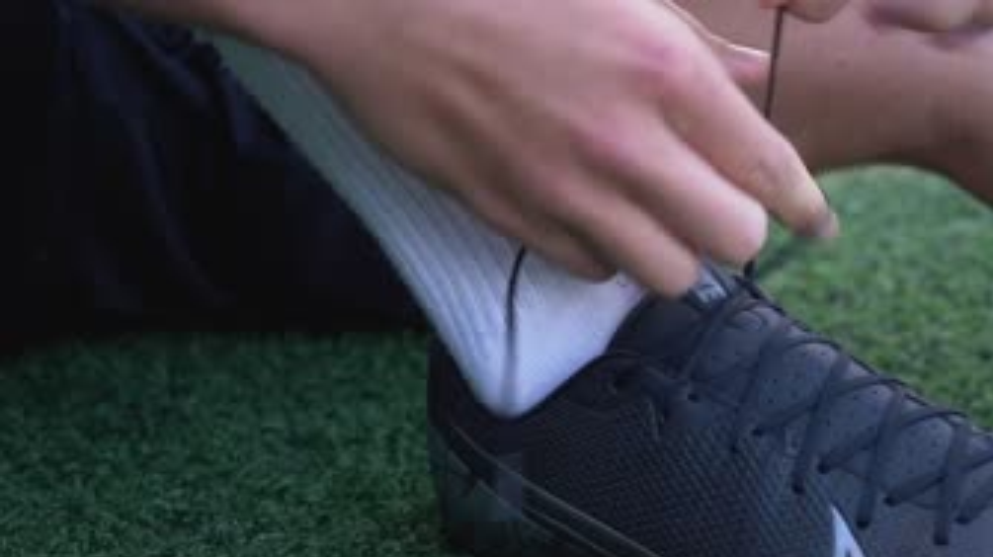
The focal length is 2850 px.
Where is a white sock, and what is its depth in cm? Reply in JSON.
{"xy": [446, 250], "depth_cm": 93.6}
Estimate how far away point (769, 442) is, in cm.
94.1
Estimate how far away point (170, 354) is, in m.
1.251
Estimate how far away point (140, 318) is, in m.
1.268
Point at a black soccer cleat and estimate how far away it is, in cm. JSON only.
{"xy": [828, 517], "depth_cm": 92.5}
